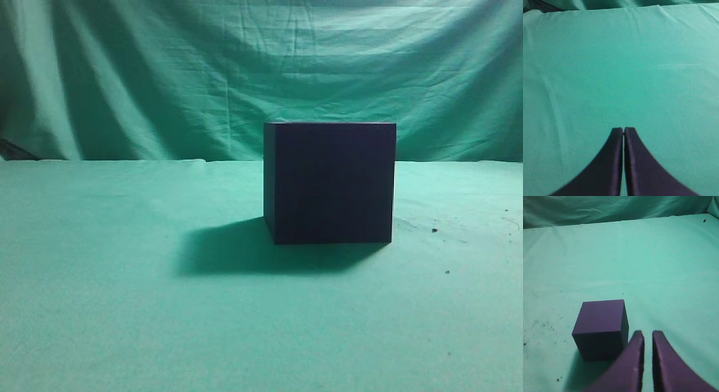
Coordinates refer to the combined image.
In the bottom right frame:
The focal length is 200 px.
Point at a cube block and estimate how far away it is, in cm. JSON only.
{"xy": [601, 327], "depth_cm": 23.2}
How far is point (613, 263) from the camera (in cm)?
45.4
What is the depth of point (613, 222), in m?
0.661
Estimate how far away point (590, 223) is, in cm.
66.1
